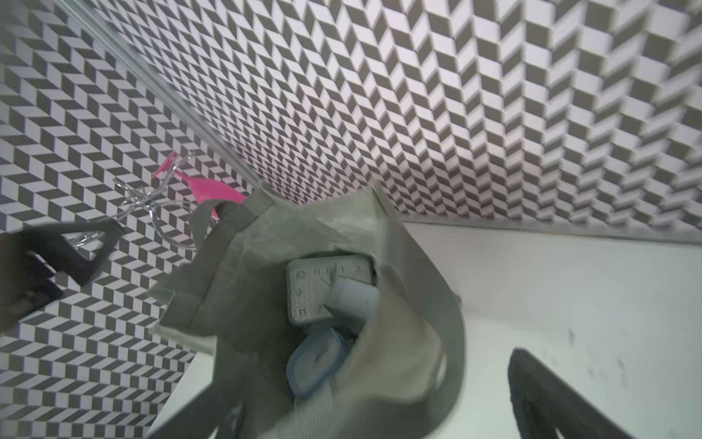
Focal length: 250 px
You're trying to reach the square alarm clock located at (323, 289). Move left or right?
left
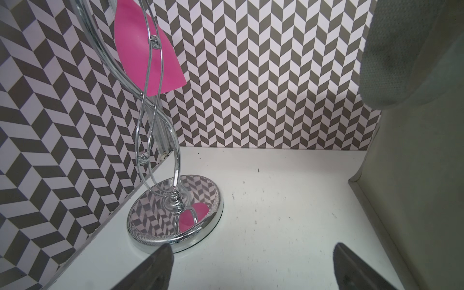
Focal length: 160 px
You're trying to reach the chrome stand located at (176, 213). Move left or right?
left
